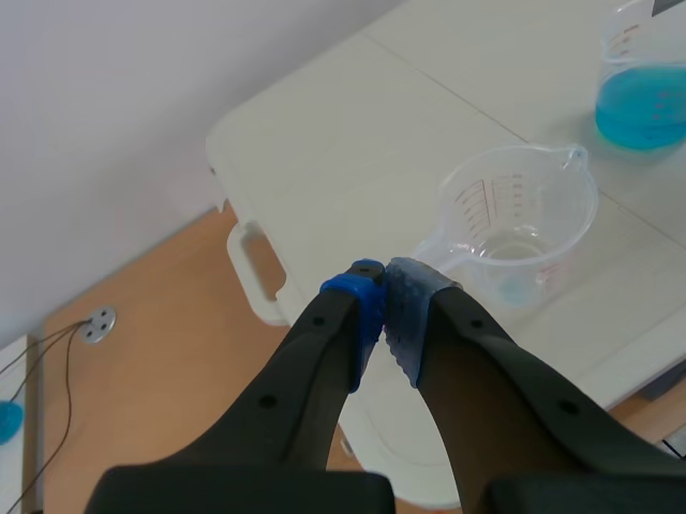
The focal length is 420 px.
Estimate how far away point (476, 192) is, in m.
0.30
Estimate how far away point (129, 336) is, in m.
0.71
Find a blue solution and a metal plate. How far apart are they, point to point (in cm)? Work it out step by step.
Blue solution: pixel (641, 101), depth ≈ 30.7 cm
Metal plate: pixel (103, 318), depth ≈ 75.4 cm
Gap across the image ≈ 69.1 cm
Depth gap = 75.4 − 30.7 = 44.7 cm
Straight-line distance = √(gap across the image² + depth gap²) = √(69.1² + 44.7²) = 82.3 cm
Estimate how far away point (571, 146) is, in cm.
37.0
